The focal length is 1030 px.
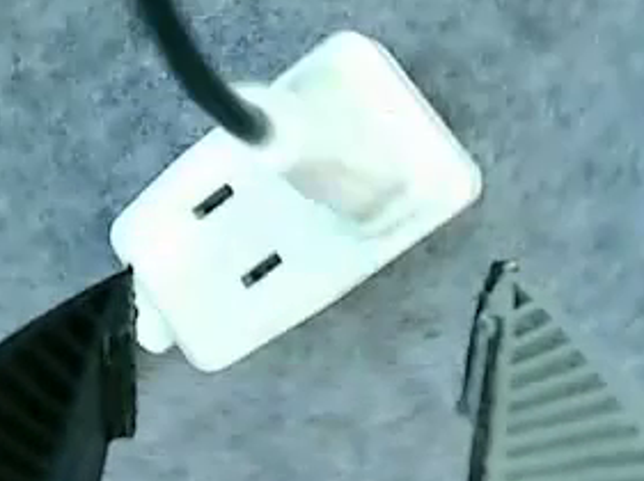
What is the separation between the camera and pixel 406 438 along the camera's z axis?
0.19 m

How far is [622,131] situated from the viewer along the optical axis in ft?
0.54

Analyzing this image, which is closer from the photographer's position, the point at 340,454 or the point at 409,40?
the point at 409,40

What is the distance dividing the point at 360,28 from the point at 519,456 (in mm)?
76

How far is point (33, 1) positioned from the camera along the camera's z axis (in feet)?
0.48

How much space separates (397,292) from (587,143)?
39 millimetres

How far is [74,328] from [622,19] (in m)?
0.09

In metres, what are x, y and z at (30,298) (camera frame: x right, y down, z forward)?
(-0.049, 0.010, 0.172)

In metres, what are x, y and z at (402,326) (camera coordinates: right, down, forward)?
(0.013, 0.014, 0.180)

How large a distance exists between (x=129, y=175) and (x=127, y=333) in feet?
0.15

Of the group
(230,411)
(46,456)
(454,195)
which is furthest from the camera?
(230,411)

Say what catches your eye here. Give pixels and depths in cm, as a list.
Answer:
- small white socket (299, 207): 15.7 cm

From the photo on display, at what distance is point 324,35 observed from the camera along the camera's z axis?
0.15 m

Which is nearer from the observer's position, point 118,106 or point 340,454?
point 118,106

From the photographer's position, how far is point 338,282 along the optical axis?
6.28 inches

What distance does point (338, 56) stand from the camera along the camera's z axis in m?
0.15

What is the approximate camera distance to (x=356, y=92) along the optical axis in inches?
5.92

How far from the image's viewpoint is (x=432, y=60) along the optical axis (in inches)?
6.18
